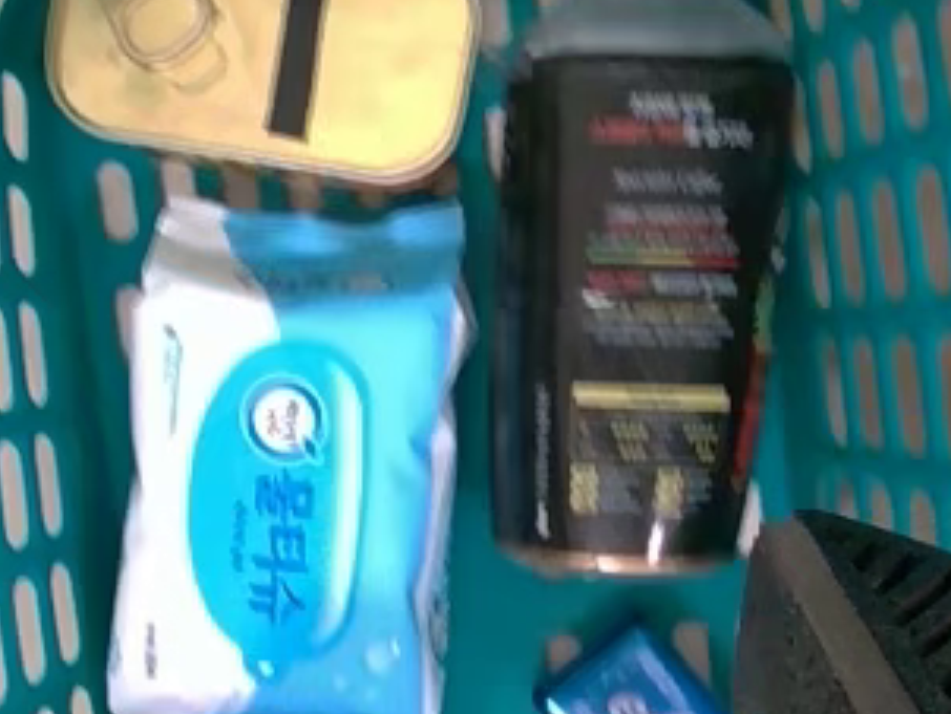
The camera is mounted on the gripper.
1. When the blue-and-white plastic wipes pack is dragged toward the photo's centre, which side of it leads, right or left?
Right.
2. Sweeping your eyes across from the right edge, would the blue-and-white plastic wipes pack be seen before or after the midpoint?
After.
